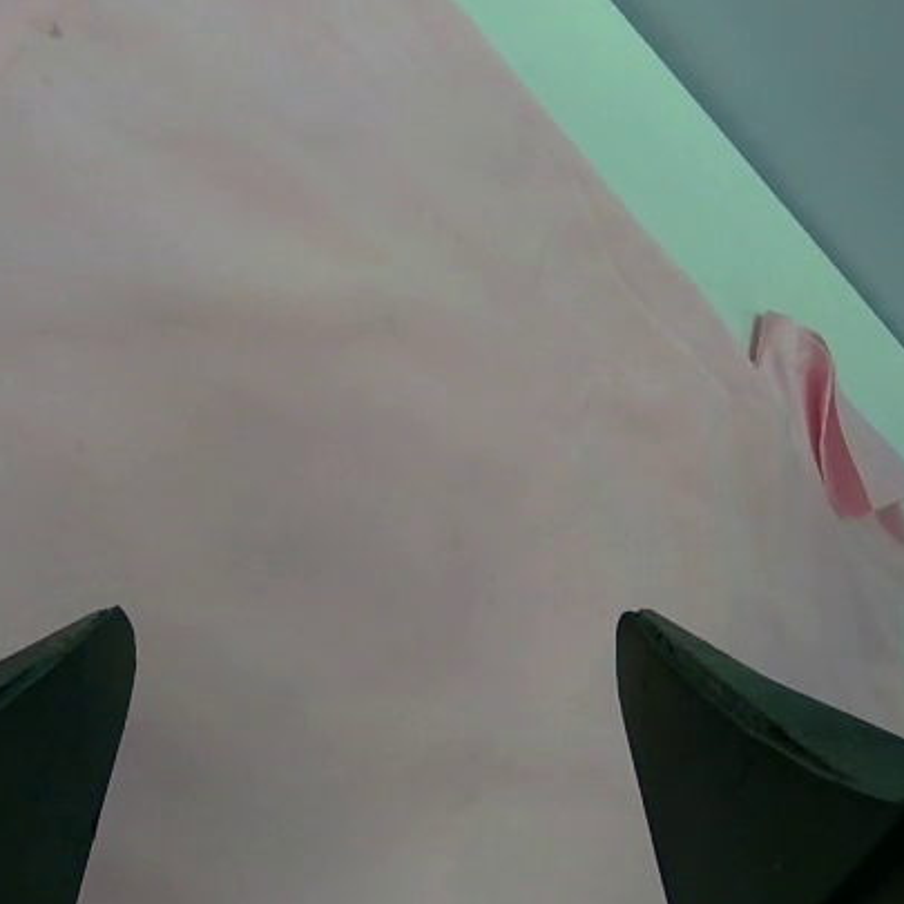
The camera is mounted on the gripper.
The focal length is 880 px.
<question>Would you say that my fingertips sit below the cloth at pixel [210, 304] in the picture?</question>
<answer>yes</answer>
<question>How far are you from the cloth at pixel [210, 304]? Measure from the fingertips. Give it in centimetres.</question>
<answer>18.4</answer>
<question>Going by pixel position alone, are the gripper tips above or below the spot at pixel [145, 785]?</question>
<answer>above</answer>
